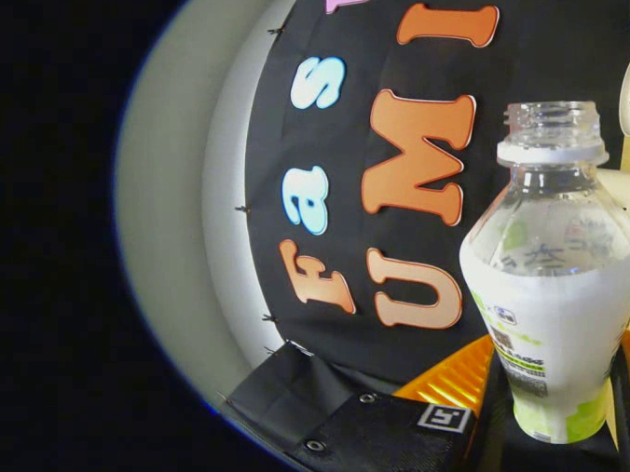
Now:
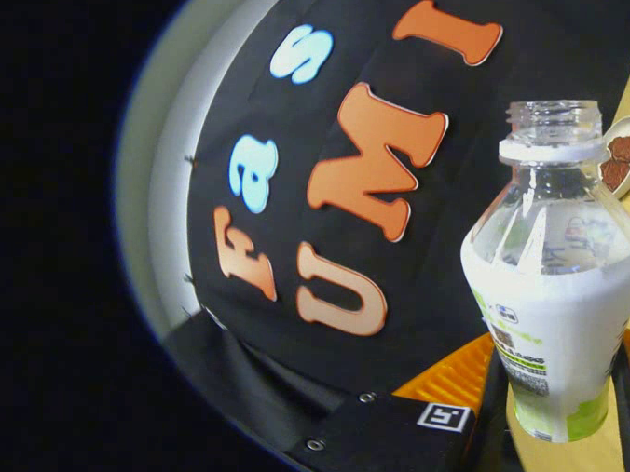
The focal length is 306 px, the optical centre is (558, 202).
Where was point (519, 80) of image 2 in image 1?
[529, 50]
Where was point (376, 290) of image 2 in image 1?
[447, 278]
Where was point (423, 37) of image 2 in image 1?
[426, 35]
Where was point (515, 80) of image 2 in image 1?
[526, 49]
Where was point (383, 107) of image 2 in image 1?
[411, 105]
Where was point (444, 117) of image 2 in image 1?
[470, 98]
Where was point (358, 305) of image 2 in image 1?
[434, 298]
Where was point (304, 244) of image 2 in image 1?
[371, 250]
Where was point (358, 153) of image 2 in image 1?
[399, 152]
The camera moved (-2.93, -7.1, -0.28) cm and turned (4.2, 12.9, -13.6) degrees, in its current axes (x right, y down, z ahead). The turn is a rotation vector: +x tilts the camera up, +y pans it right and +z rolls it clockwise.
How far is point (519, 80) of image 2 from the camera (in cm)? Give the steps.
In image 1: (529, 50)
Lens distortion: too large to triangulate
Depth by eye ≈ 65.7 cm
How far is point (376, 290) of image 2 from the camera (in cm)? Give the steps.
In image 1: (447, 278)
Lens distortion: too large to triangulate
Depth by eye ≈ 59.5 cm
